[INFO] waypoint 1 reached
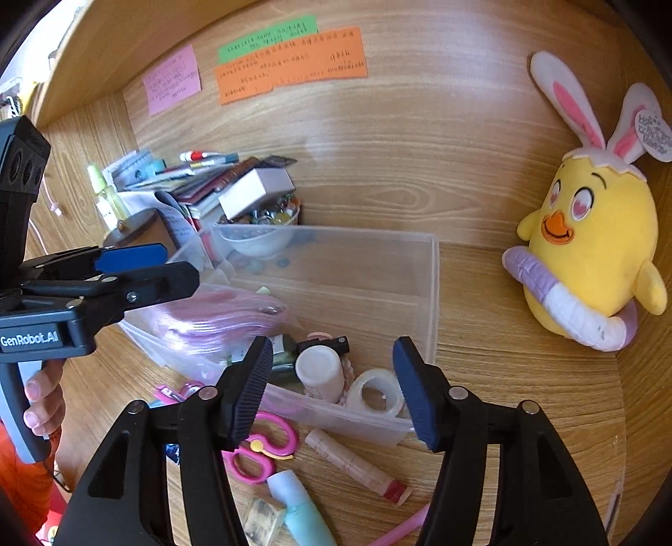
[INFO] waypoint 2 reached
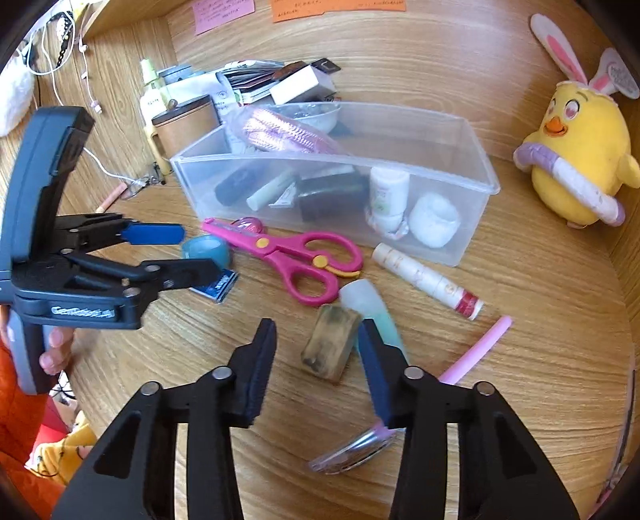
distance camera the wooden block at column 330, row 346 Approximately 12.2 centimeters.
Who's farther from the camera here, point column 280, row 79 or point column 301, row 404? That would be point column 280, row 79.
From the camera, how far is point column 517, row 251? About 16.5 centimeters.
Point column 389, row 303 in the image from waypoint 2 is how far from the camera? It's about 15.5 centimeters away.
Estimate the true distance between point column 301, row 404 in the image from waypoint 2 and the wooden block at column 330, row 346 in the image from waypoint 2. Roughly 3.7 centimeters.
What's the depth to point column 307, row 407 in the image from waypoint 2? Roughly 11.8 centimeters.
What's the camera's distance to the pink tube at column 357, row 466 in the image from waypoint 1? Roughly 13.9 centimeters.
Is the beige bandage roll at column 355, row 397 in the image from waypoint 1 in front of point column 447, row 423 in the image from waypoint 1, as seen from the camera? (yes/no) No
